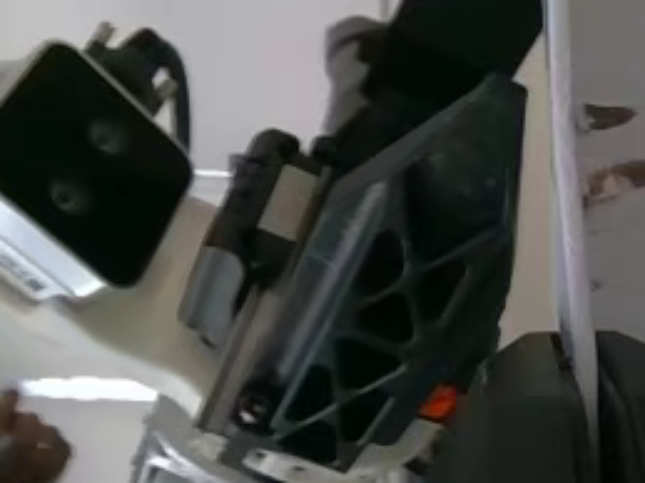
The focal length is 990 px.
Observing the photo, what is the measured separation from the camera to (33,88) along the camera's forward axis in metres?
0.19

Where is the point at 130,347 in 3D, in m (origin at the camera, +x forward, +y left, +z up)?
(0.188, 0.034, -0.020)

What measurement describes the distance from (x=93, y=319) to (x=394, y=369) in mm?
62

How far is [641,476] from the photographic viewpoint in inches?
2.61

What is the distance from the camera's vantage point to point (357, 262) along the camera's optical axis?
0.14 m

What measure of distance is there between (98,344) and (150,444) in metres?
0.06

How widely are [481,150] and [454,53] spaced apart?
0.04m

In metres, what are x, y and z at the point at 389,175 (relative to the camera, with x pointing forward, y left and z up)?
(0.145, -0.010, 0.010)

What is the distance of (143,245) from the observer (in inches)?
7.59

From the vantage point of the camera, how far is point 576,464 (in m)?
0.07

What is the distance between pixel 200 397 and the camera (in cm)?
20.7

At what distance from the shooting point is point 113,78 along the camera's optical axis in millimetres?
206

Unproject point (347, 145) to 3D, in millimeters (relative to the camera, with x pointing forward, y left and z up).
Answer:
(183, -5, 18)

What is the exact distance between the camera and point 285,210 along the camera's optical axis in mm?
176

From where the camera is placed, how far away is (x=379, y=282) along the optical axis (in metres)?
0.15
